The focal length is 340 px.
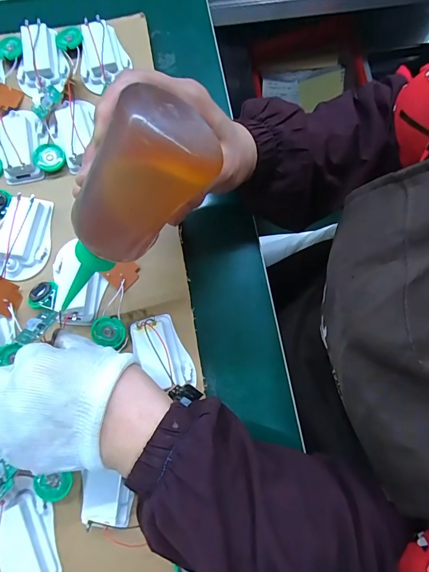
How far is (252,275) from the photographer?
0.317 metres

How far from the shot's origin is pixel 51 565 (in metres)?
0.254

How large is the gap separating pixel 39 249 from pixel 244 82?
83.7 cm

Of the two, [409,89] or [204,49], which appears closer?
[409,89]

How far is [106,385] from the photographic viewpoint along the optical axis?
20.9 centimetres

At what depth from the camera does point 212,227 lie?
1.048ft

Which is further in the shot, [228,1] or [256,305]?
[228,1]

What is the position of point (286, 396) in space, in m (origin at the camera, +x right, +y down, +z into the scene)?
(0.063, 0.097, 0.297)

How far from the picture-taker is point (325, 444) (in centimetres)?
34.7

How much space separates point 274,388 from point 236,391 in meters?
0.034

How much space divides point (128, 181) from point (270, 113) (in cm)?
15.4

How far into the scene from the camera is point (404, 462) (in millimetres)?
198

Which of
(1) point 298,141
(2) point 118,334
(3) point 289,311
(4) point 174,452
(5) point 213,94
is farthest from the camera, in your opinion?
(3) point 289,311

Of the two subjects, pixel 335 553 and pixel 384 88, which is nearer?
pixel 335 553

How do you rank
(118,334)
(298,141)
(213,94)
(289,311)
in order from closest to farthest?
1. (298,141)
2. (118,334)
3. (213,94)
4. (289,311)

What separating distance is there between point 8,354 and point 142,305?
11.8cm

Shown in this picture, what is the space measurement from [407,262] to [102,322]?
0.237 metres

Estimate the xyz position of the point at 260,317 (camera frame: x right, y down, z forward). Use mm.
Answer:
(42, 28, 310)

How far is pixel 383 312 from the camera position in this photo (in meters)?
0.218

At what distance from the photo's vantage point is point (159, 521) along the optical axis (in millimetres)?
197

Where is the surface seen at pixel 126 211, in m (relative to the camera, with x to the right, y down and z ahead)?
(-0.048, -0.041, 0.186)

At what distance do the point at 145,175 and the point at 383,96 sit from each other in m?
0.263

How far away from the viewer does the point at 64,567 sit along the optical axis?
262 mm
